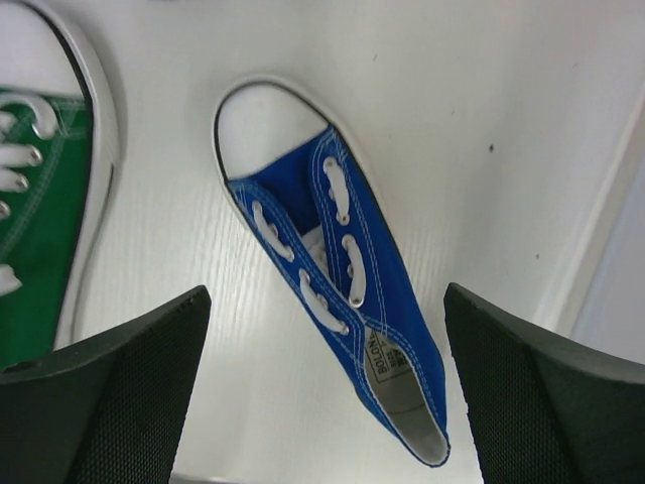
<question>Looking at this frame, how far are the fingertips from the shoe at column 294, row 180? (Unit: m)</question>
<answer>0.102 meters</answer>
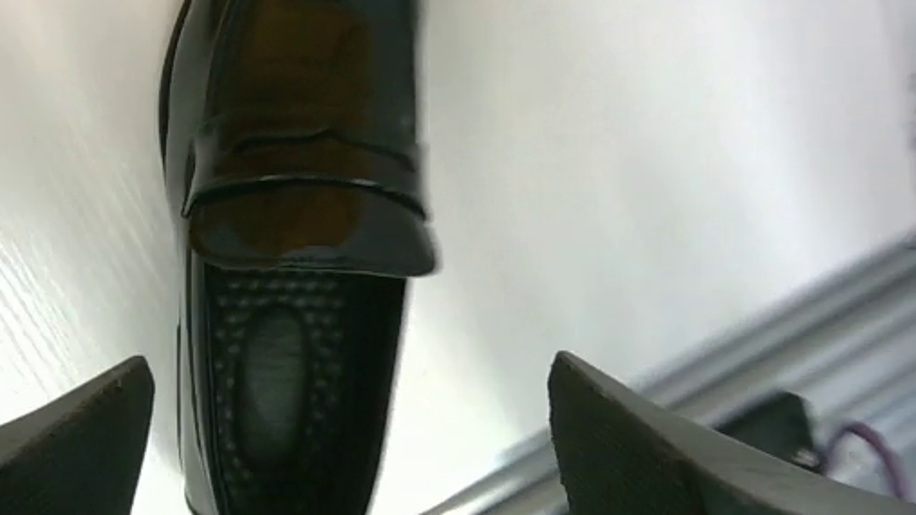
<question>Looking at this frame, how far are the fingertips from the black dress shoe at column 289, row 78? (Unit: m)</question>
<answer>0.133 meters</answer>
